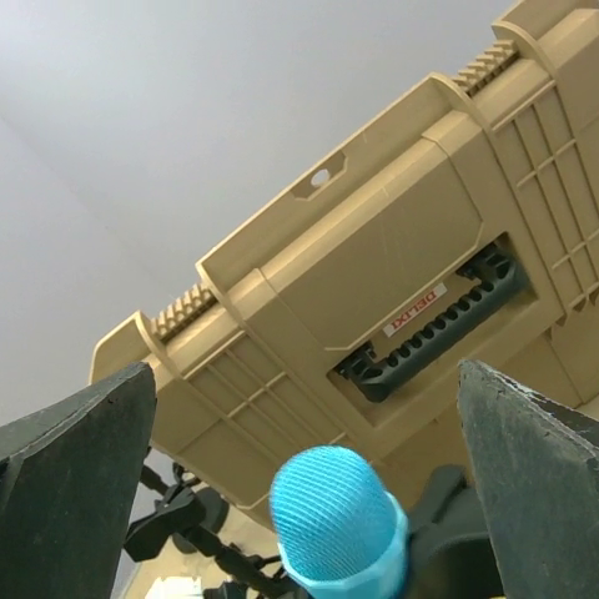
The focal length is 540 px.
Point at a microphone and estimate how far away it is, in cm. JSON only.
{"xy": [338, 518], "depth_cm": 18.8}
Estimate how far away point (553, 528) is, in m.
0.093
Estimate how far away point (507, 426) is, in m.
0.114
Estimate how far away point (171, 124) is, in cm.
82.0
